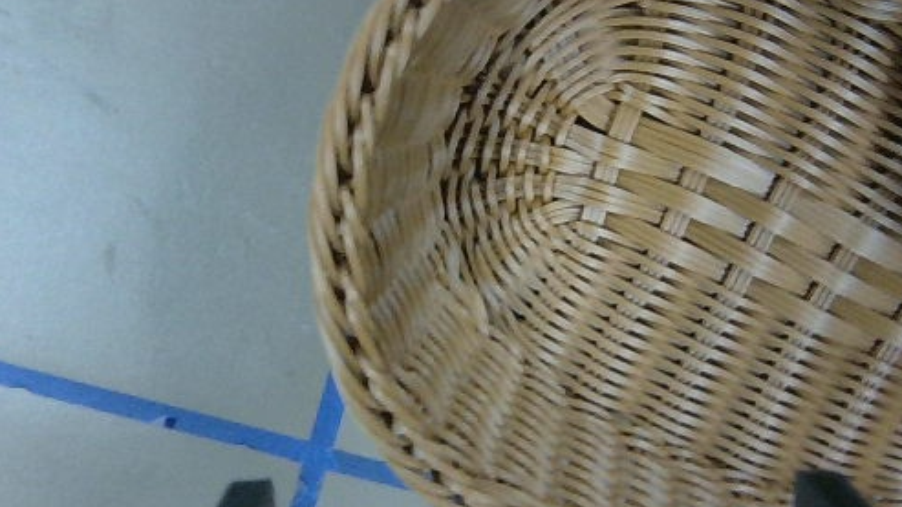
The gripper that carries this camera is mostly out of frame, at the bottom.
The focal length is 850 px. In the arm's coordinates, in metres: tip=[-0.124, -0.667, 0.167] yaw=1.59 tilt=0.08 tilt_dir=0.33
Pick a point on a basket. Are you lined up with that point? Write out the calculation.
Basket: pixel (679, 123)
Spot straight below the gripper: (489, 269)
Error right in the picture: about 0.067 m
Error up in the picture: about 0.052 m
Picture right, in the arm's axes = (cos(yaw), sin(yaw)) = (cos(1.59), sin(1.59)) = (-0.019, 1.000)
Picture up, in the arm's axes = (-sin(yaw), cos(yaw)) = (-1.000, -0.019)
Move = error right * picture right + error up * picture up = 0.067 * (-0.019, 1.000) + 0.052 * (-1.000, -0.019) = (-0.053, 0.066) m
Goal = tip + move = (-0.124, -0.667) + (-0.053, 0.066) = (-0.177, -0.601) m
Distance to move = sqrt((-0.053)^2 + 0.066^2) = 0.085 m
Lined up (within 0.02 m)? 0.085 >= 0.02, so no
